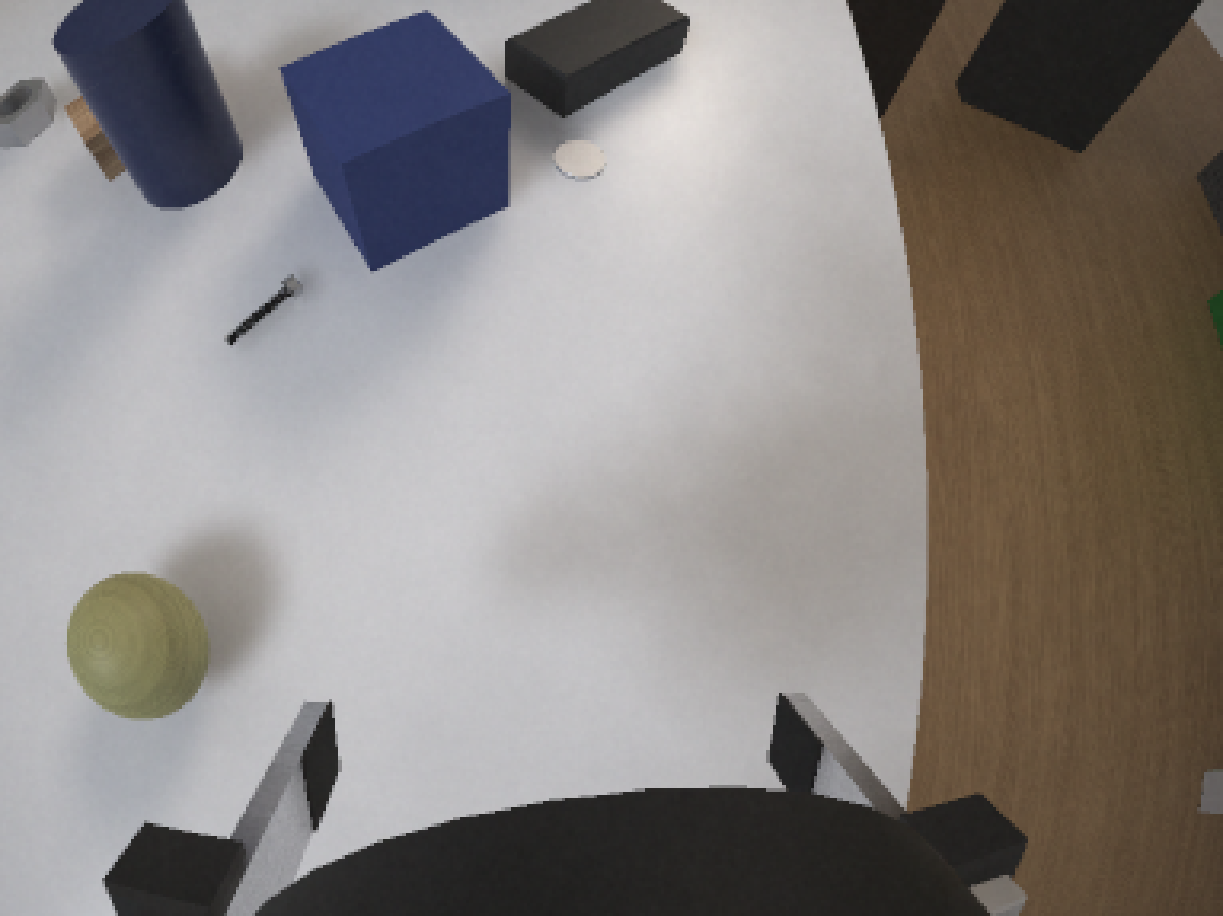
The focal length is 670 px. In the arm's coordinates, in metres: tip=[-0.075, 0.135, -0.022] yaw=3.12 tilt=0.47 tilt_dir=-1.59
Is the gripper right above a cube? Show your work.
Cube: pixel (403, 135)
Going straight down, the gripper lands at: (541, 719)
Offset right in the picture ≈ -0.038 m
Offset up in the picture ≈ 0.149 m
Picture right, in the arm's axes = (cos(yaw), sin(yaw)) = (cos(3.12), sin(3.12)) = (-1.000, 0.022)
Picture up, in the arm's axes = (-sin(yaw), cos(yaw)) = (-0.022, -1.000)
Move = offset right · picture right + offset up · picture up = -0.038 · (-1.000, 0.022) + 0.149 · (-0.022, -1.000) = (0.035, -0.150) m
Target = tip + move = (-0.075, 0.135) + (0.035, -0.150) = (-0.040, -0.015) m
Length of the move = √(0.035² + (-0.150)²) = 0.154 m
Lined up (within 0.02 m)? 0.154 ≥ 0.02, so no
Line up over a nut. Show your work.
Nut: pixel (23, 122)
Going straight down, the gripper lands at: (541, 719)
Offset right in the picture ≈ -0.240 m
Offset up in the picture ≈ 0.229 m
Picture right, in the arm's axes = (cos(yaw), sin(yaw)) = (cos(3.12), sin(3.12)) = (-1.000, 0.022)
Picture up, in the arm's axes = (-sin(yaw), cos(yaw)) = (-0.022, -1.000)
Move = offset right · picture right + offset up · picture up = -0.240 · (-1.000, 0.022) + 0.229 · (-0.022, -1.000) = (0.235, -0.234) m
Target = tip + move = (-0.075, 0.135) + (0.235, -0.234) = (0.160, -0.099) m
Length of the move = √(0.235² + (-0.234)²) = 0.332 m
Already lined up (within 0.02 m)? 0.332 ≥ 0.02, so no
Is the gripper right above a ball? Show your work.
Ball: pixel (138, 646)
Going straight down, the gripper lands at: (541, 719)
Offset right in the picture ≈ -0.096 m
Offset up in the picture ≈ 0.013 m
Picture right, in the arm's axes = (cos(yaw), sin(yaw)) = (cos(3.12), sin(3.12)) = (-1.000, 0.022)
Picture up, in the arm's axes = (-sin(yaw), cos(yaw)) = (-0.022, -1.000)
Move = offset right · picture right + offset up · picture up = -0.096 · (-1.000, 0.022) + 0.013 · (-0.022, -1.000) = (0.096, -0.015) m
Target = tip + move = (-0.075, 0.135) + (0.096, -0.015) = (0.021, 0.120) m
Length of the move = √(0.096² + (-0.015)²) = 0.097 m
Lined up (within 0.02 m)? 0.097 ≥ 0.02, so no
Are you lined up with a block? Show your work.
Block: pixel (595, 49)
Going straight down, the gripper lands at: (541, 719)
Offset right in the picture ≈ 0.023 m
Offset up in the picture ≈ 0.232 m
Picture right, in the arm's axes = (cos(yaw), sin(yaw)) = (cos(3.12), sin(3.12)) = (-1.000, 0.022)
Picture up, in the arm's axes = (-sin(yaw), cos(yaw)) = (-0.022, -1.000)
Move = offset right · picture right + offset up · picture up = 0.023 · (-1.000, 0.022) + 0.232 · (-0.022, -1.000) = (-0.028, -0.231) m
Target = tip + move = (-0.075, 0.135) + (-0.028, -0.231) = (-0.103, -0.096) m
Length of the move = √((-0.028)² + (-0.231)²) = 0.233 m
Lined up (within 0.02 m)? 0.233 ≥ 0.02, so no
